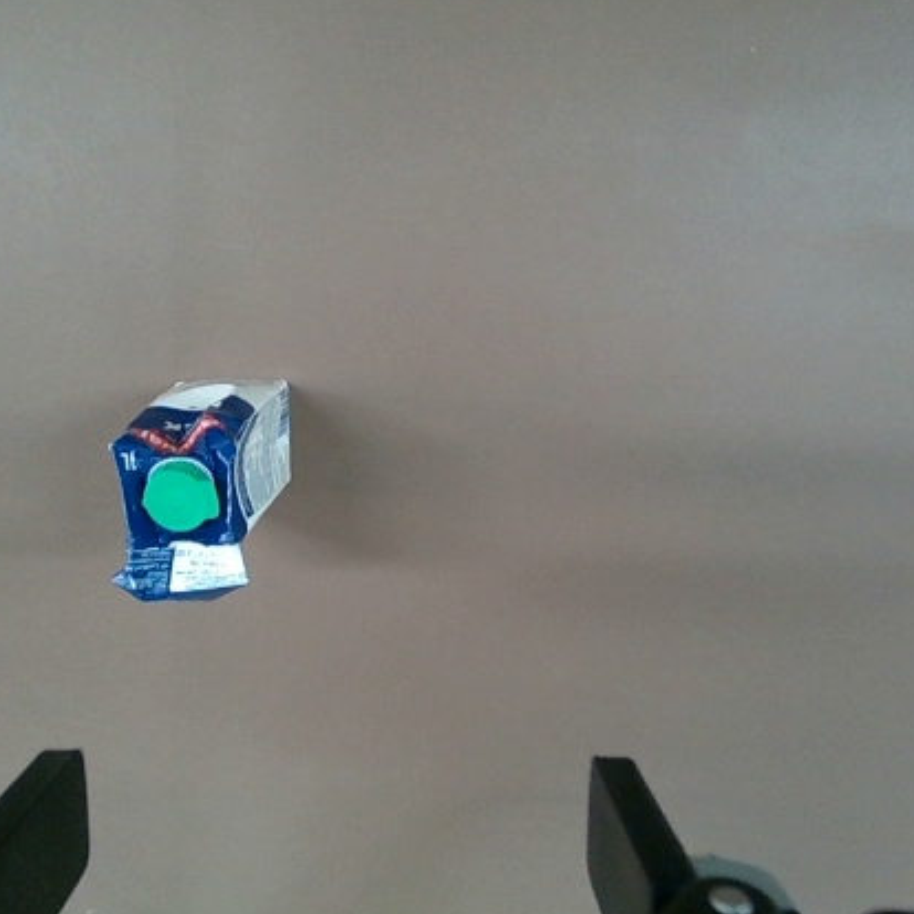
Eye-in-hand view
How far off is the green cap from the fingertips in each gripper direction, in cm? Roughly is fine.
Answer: 9 to the left, 2 up and 23 forward
